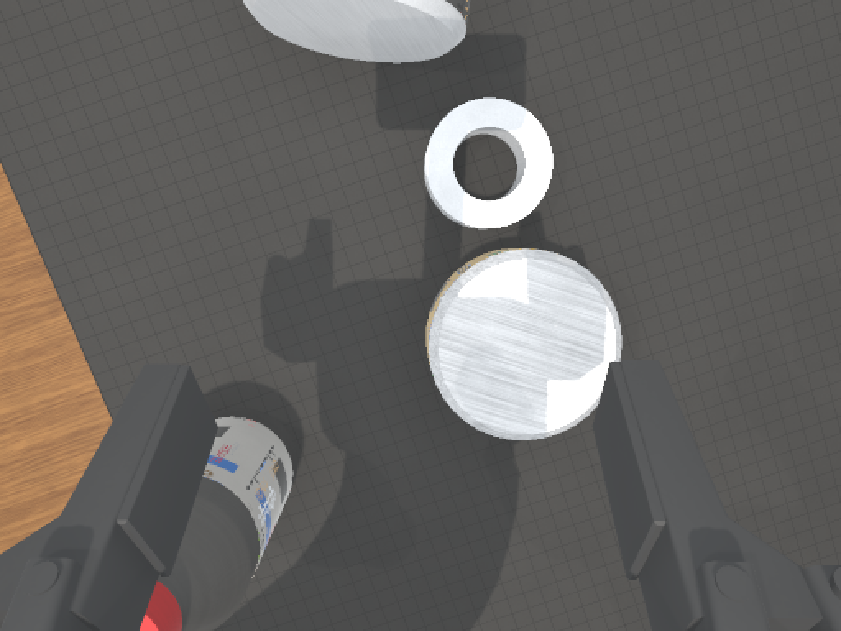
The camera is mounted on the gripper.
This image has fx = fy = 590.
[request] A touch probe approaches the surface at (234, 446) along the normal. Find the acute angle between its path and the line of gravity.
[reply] 90 deg
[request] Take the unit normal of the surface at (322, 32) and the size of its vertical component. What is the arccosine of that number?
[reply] 90 deg
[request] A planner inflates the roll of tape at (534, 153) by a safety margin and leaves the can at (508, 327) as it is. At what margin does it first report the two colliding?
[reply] 10mm
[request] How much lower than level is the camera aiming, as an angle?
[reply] 82 deg
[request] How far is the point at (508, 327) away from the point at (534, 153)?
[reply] 78mm
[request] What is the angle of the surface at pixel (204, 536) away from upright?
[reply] 28 deg
